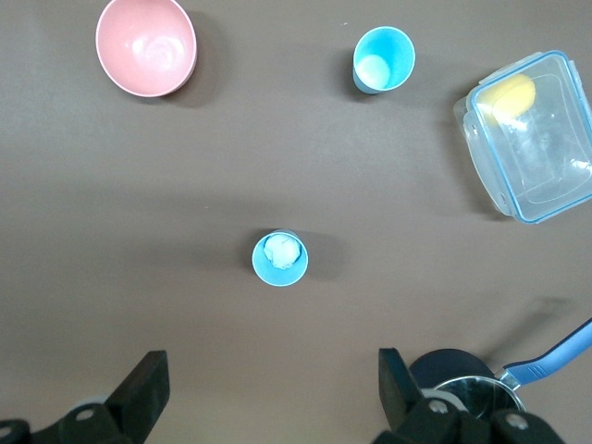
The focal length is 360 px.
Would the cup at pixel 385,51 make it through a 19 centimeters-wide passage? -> Yes.
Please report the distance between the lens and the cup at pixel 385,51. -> 50.0 centimeters.
